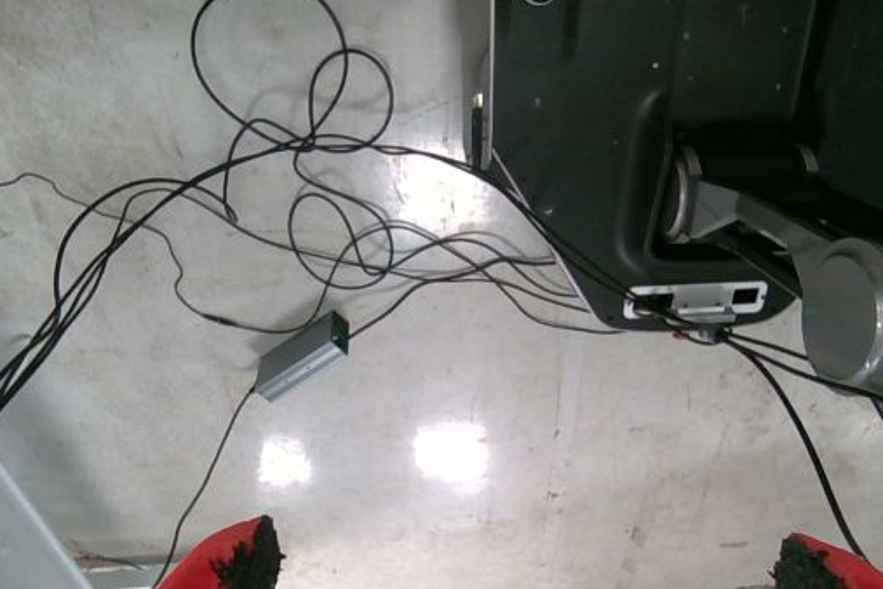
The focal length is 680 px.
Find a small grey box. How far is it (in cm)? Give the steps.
Pixel: (302, 356)
Edge pixels: (252, 387), (348, 326)
Span in the image = sqrt((348 - 252)**2 + (387 - 326)**2) = 114 px
Physical span ~ 23.1 cm
Distance from the camera = focal length * physical span / span in the image = 680 * 23.1 / 114 = 137.8 cm
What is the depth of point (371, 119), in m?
1.101
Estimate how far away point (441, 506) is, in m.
1.877
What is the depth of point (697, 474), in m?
1.875
